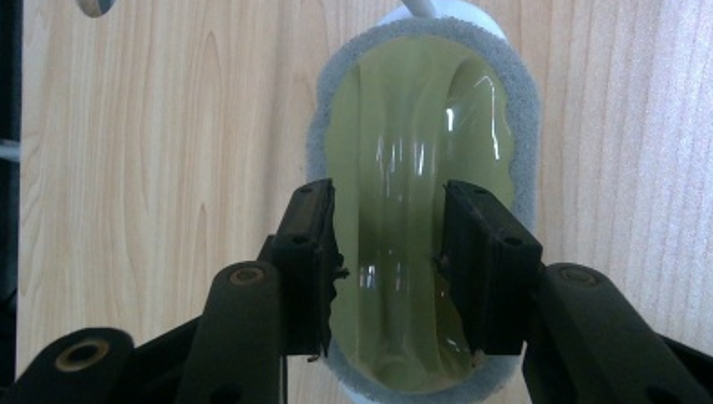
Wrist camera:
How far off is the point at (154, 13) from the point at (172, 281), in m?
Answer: about 0.165 meters
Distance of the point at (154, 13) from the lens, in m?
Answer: about 0.237 meters
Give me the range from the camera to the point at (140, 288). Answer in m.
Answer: about 0.254 meters
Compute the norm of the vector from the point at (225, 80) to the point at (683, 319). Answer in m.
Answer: about 0.234 meters
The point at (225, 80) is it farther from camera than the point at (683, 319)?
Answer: yes
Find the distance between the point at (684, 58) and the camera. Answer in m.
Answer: about 0.138 meters
